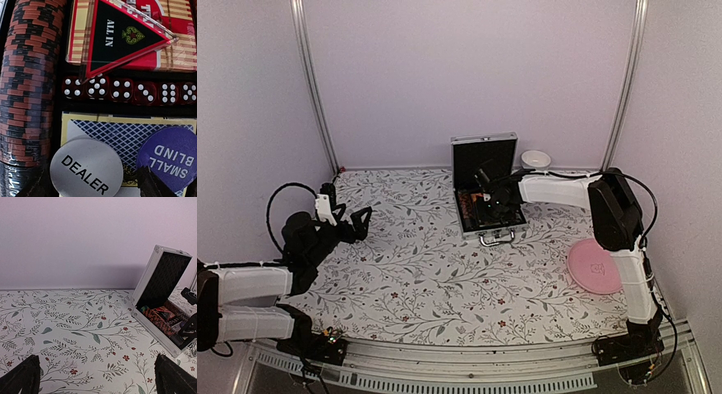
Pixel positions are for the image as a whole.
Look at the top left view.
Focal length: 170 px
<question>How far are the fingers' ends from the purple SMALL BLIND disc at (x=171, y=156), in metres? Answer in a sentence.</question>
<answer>Measured at the fingertips, my distance to the purple SMALL BLIND disc at (x=171, y=156) is 0.049 m.</answer>
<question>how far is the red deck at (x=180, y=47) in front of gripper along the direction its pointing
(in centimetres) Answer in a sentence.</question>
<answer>Ignoring sideways offset, the red deck at (x=180, y=47) is ahead of the fingertips along the approach axis by 4.3 cm.</answer>
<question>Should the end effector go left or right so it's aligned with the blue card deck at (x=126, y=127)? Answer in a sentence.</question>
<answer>In this image, the blue card deck at (x=126, y=127) sits on the gripper's right.</answer>
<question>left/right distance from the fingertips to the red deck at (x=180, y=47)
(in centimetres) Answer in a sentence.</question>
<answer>With respect to the gripper tips, the lateral displacement of the red deck at (x=180, y=47) is 6.0 cm right.</answer>
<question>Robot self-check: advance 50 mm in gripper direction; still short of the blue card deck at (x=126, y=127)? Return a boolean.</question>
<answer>false</answer>
